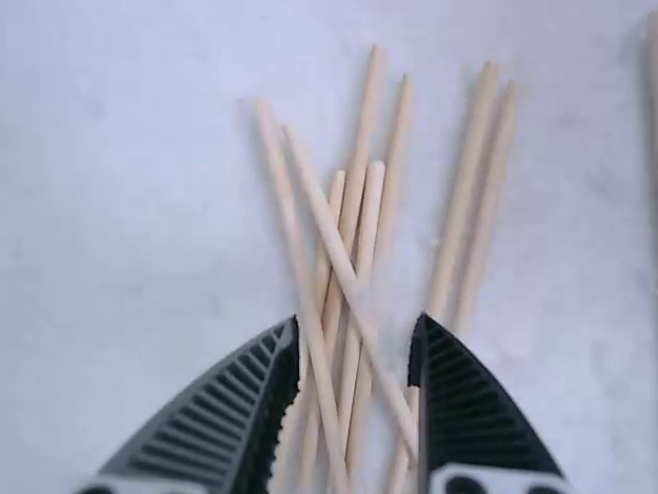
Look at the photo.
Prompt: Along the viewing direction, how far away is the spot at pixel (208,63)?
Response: about 154 mm

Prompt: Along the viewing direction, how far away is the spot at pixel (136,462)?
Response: about 85 mm

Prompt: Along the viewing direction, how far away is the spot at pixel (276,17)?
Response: about 149 mm

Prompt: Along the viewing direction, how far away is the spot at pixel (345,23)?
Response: about 150 mm

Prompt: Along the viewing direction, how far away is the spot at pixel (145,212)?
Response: about 172 mm

